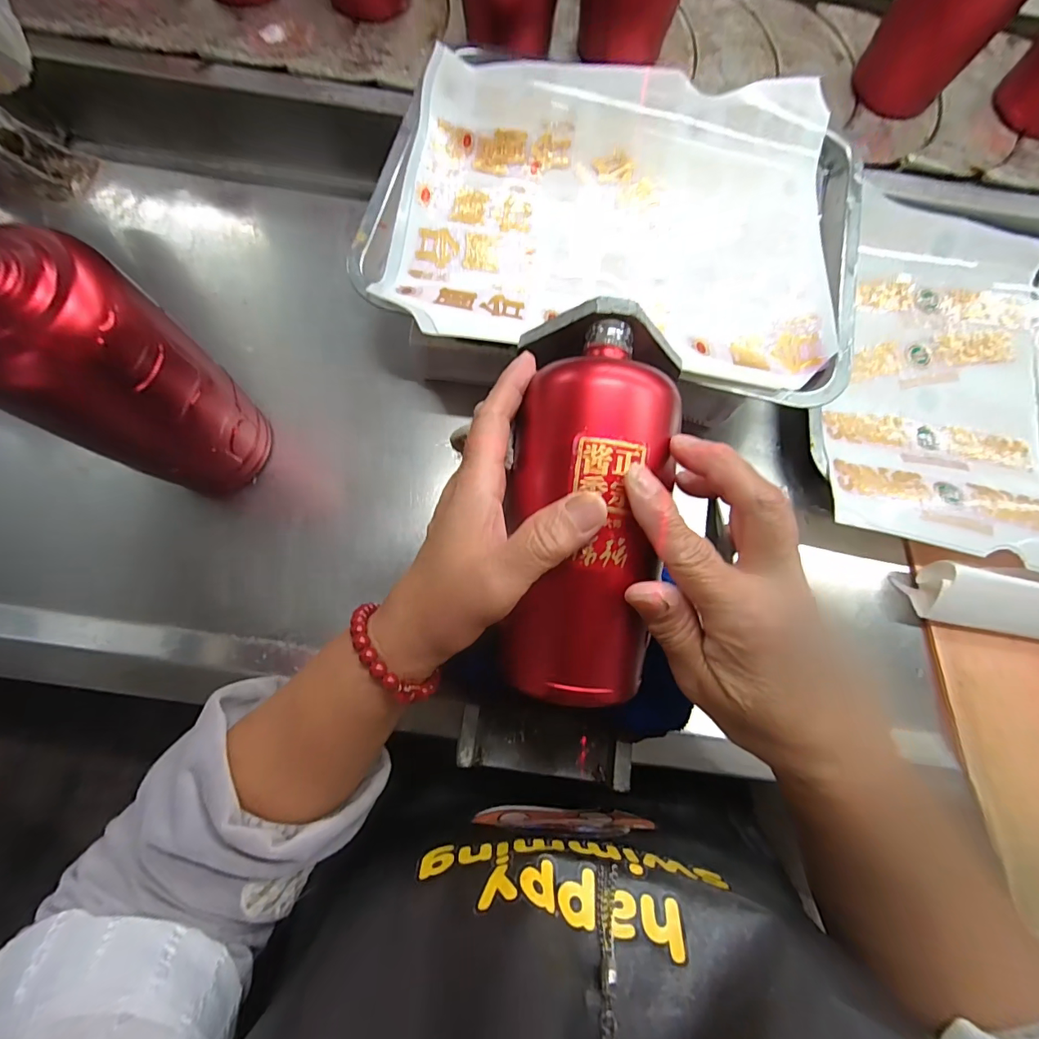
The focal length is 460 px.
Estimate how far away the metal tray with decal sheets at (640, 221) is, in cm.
34.3
